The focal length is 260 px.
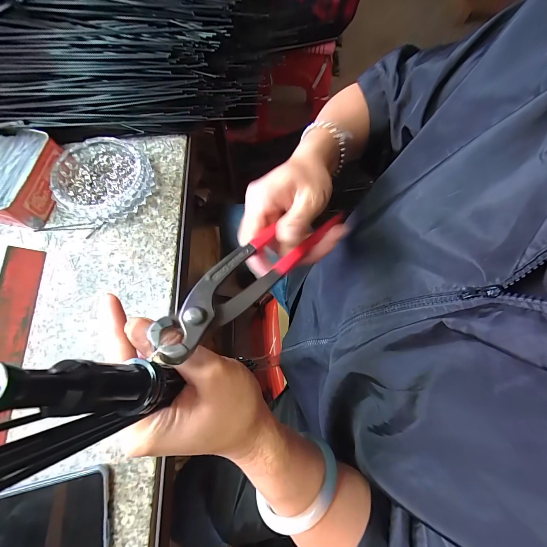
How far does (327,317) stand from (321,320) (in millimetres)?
12

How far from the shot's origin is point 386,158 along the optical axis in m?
0.339

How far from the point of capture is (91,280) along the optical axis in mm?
328

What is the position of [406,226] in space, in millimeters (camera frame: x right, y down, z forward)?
(117, -41, 228)

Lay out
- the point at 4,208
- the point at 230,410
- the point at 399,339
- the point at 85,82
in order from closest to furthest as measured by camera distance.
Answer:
1. the point at 230,410
2. the point at 399,339
3. the point at 4,208
4. the point at 85,82

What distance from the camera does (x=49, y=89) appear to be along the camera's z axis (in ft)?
1.099

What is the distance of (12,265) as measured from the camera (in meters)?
0.314

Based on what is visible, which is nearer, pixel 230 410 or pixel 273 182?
pixel 230 410

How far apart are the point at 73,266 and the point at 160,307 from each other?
12.9cm

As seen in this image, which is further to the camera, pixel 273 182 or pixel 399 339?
pixel 273 182

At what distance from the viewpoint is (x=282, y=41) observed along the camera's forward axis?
0.488 metres

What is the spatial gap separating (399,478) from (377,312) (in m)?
0.125

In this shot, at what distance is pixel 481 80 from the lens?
7.80 inches

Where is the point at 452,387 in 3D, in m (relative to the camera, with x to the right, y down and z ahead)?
(0.116, 0.073, 0.168)

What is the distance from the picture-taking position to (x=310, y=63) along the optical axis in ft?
2.965

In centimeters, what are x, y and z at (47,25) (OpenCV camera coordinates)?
(-28.4, -31.2, 32.8)

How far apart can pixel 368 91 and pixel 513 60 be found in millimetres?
141

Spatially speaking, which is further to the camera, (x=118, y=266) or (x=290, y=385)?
(x=290, y=385)

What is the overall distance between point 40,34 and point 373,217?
46.5 centimetres

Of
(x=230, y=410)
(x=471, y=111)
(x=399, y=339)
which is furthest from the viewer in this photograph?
(x=471, y=111)

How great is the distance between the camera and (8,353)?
0.289 metres

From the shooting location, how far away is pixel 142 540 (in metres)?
0.251

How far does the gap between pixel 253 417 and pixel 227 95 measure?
46.2 cm
